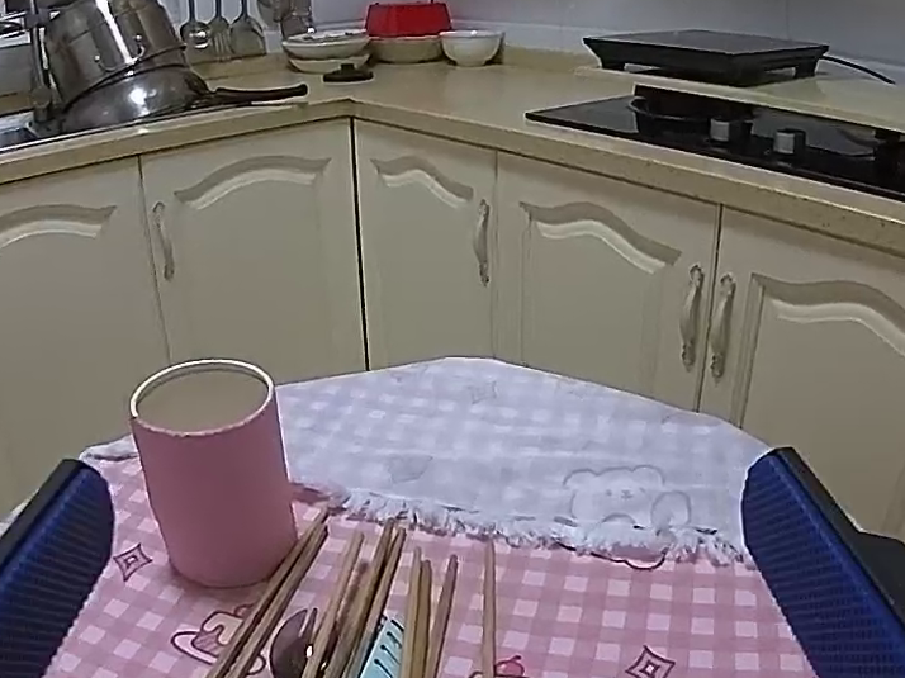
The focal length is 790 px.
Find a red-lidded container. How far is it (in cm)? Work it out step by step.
Location: (385, 17)
Edge pixels: (366, 20), (449, 18)
Apparent span = sqrt((449 - 366)**2 + (20 - 18)**2) = 83 px
Actual span ~ 21.5 cm
Depth = focal length * actual span / apparent span = 790 * 21.5 / 83 = 204.6 cm
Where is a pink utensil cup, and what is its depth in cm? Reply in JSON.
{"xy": [209, 451], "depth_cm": 37.8}
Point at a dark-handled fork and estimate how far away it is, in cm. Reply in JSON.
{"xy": [294, 640], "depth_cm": 36.3}
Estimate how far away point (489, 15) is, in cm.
196.8
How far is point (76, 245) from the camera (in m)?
1.225
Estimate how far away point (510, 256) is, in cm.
124.3
